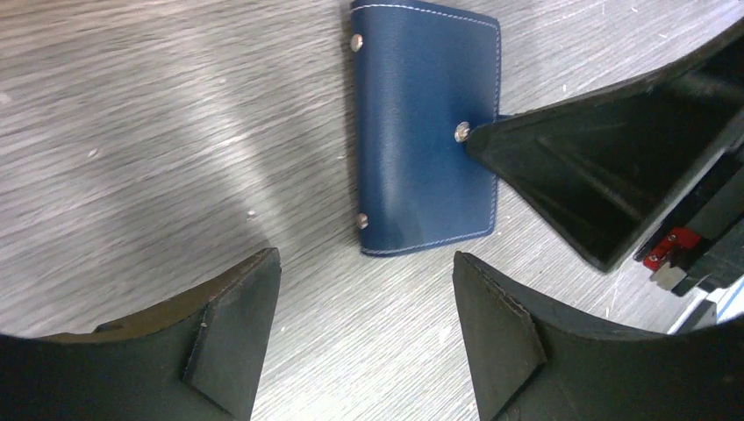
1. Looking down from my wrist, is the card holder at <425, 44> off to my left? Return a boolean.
false
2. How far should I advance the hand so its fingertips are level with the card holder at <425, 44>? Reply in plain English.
Ignoring sideways offset, the card holder at <425, 44> is ahead of the fingertips along the gripper's axis by 7.1 centimeters.
